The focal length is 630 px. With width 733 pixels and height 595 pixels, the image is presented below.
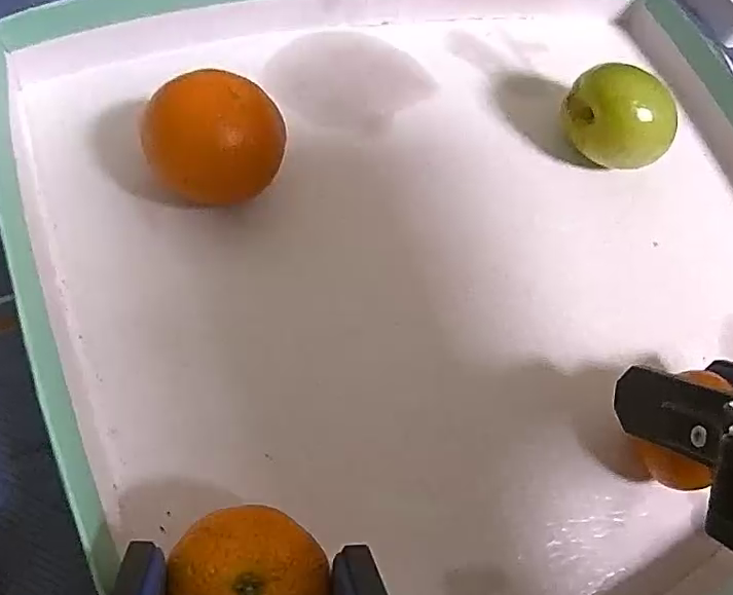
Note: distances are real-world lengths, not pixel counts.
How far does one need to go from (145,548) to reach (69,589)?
42 mm

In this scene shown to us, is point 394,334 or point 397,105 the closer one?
point 394,334

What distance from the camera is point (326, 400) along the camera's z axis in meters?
0.159

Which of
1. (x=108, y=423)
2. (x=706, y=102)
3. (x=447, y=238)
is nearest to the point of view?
(x=108, y=423)

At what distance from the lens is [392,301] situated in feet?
0.578

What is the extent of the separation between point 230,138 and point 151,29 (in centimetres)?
6.7

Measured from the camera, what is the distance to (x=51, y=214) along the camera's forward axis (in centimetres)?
16.0

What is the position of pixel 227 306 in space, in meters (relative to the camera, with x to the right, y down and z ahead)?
(-0.036, 0.002, 0.162)

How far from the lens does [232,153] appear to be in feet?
0.502

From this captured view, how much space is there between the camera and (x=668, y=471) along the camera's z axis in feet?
0.533

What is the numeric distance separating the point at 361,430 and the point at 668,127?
0.518 ft

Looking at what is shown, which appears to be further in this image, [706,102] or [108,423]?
[706,102]

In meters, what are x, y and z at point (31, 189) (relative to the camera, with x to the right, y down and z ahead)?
(-0.092, -0.033, 0.158)

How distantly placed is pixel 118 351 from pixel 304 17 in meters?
0.136

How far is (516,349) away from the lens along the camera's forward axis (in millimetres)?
182

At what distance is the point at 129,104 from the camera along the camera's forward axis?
18.2cm

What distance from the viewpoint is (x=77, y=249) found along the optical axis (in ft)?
0.517

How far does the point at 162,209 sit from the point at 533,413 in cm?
11.9

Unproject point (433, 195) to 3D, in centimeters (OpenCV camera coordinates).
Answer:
(2.1, -3.2, 19.7)

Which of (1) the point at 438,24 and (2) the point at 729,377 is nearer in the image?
(2) the point at 729,377

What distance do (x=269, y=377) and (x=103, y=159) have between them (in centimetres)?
8.2

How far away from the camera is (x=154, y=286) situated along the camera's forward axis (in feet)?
0.522

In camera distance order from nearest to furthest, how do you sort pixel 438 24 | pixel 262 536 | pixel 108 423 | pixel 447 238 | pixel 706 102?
pixel 262 536 < pixel 108 423 < pixel 447 238 < pixel 438 24 < pixel 706 102
